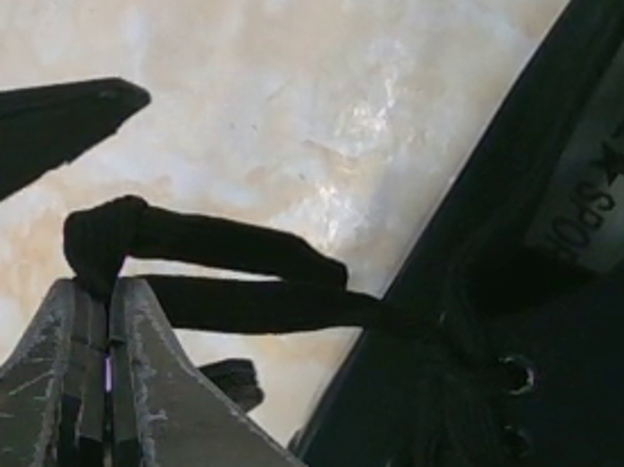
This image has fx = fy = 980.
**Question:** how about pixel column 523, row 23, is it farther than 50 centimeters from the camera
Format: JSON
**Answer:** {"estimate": false}

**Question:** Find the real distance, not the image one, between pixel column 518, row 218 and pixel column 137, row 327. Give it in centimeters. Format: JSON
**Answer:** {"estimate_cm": 11.9}

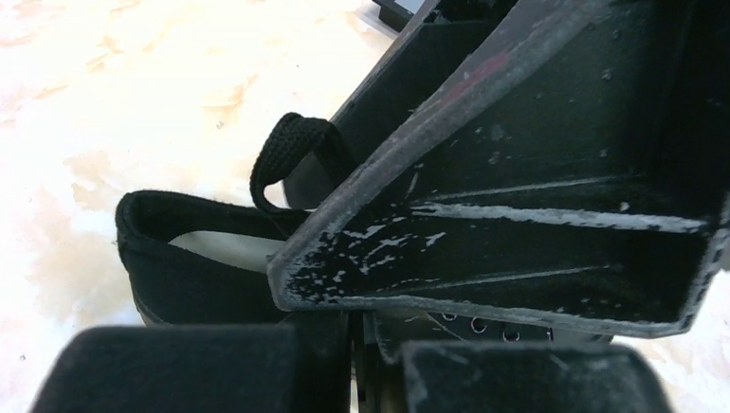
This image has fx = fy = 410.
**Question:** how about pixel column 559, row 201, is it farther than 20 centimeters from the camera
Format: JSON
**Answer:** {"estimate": false}

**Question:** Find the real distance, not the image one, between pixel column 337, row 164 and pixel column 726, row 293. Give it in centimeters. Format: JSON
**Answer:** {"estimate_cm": 34.3}

